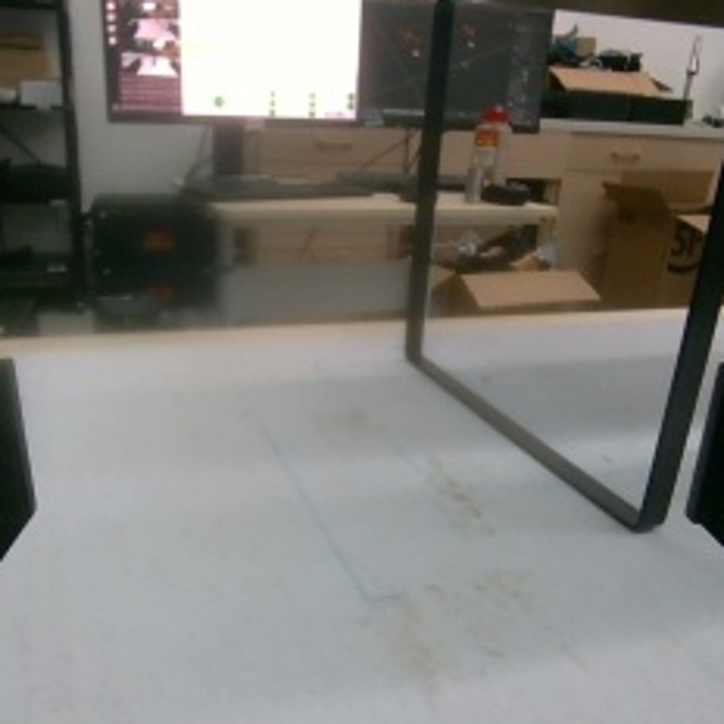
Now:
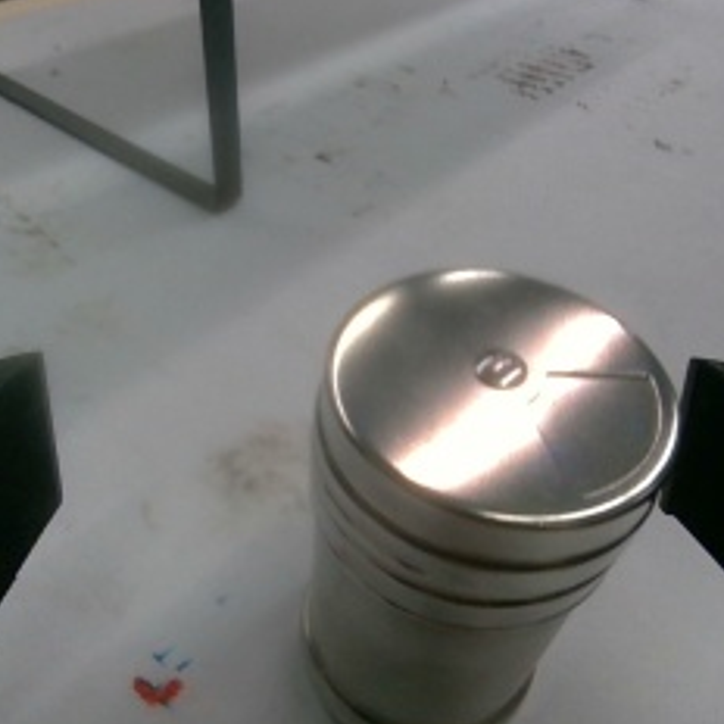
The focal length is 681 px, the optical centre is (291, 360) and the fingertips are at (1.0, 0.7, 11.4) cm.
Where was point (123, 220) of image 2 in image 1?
[541, 511]
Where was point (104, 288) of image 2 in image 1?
[519, 564]
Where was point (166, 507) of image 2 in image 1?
out of view
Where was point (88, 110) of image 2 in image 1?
[515, 415]
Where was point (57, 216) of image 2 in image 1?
[482, 491]
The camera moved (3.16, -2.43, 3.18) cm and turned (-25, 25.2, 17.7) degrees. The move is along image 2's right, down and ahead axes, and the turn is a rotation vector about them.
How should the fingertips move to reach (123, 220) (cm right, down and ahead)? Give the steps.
Match in image 1: (541, 511)
Lens distortion: small
Corrected for the turn = (541, 511) rotated by (25, -25.2, -17.7) degrees = (218, 175)
Shift in x = 218 - 123 = 95 px
Pixels from centre = 218 - 291 = -73 px
Depth = (focal length · move right - pixels from centre · move ahead) / shift = (681 · 3.16 - (-73) · 3.18) / 95 = (2151.96 - (-232.14)) / 95 = 2384.1 / 95 = 25.1 cm
Right of the camera = (x - centre x) · depth / focal length = (123 - 291) · 25.1 / 681 = -6.2 cm
Down from the camera = (y - centre y) · depth / focal length = (220 - 360) · 25.1 / 681 = -5.2 cm
From the fingertips = (right, down, depth) - fingertips = (-6.2, -5.2, 25.1) - (1.0, 0.7, 11.4) = (-7.2, -5.9, 13.7) cm
Between the fingers? no
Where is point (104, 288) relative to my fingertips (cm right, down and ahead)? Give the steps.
Match in image 1: (519, 564)
Lens distortion: small
Corrected for the turn = (519, 564) rotated by (25, -25.2, -17.7) degrees = (212, 230)
Shift in x = 212 - 104 = 108 px
Pixels from centre = 212 - 291 = -79 px
Depth = (focal length · move right - pixels from centre · move ahead) / shift = (681 · 3.16 - (-79) · 3.18) / 108 = (2151.96 - (-251.22)) / 108 = 2403.18 / 108 = 22.3 cm
Right of the camera = (x - centre x) · depth / focal length = (104 - 291) · 22.3 / 681 = -6.1 cm
Down from the camera = (y - centre y) · depth / focal length = (288 - 360) · 22.3 / 681 = -2.4 cm
From the fingertips = (right, down, depth) - fingertips = (-6.1, -2.4, 22.3) - (1.0, 0.7, 11.4) = (-7.1, -3.1, 10.9) cm
Between the fingers? no
